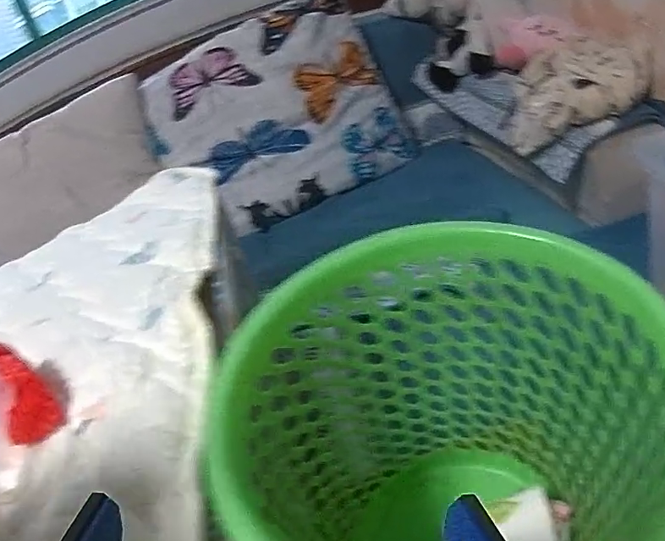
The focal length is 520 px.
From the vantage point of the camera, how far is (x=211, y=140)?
115.8 centimetres

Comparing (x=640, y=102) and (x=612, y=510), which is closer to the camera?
(x=612, y=510)

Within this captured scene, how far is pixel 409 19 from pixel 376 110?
29.5cm

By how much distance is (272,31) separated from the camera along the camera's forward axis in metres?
1.143

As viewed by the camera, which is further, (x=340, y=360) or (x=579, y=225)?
(x=579, y=225)

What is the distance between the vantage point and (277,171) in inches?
46.42

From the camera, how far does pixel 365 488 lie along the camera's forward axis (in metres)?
0.422

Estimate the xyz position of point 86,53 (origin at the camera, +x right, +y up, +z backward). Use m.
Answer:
(-0.897, 0.870, -1.719)

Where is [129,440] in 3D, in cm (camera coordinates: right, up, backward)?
(-11.6, -9.5, -27.0)

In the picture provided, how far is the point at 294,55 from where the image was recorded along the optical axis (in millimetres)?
1151

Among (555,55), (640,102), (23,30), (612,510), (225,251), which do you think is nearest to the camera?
(612,510)

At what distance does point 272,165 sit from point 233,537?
3.416 ft

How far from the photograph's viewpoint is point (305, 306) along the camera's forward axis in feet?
1.091

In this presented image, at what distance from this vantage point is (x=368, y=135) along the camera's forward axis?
4.004 ft

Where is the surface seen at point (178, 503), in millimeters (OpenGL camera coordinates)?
(-74, -111, -227)

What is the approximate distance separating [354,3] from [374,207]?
64.6cm

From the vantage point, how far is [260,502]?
0.760ft

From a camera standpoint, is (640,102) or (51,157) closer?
(640,102)

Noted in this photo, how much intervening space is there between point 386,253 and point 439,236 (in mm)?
38

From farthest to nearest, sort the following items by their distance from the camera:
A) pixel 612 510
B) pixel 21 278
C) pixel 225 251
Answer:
pixel 21 278
pixel 225 251
pixel 612 510

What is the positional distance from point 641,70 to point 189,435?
0.951m

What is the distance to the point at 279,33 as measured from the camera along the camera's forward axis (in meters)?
1.143

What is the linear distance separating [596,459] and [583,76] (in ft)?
2.318
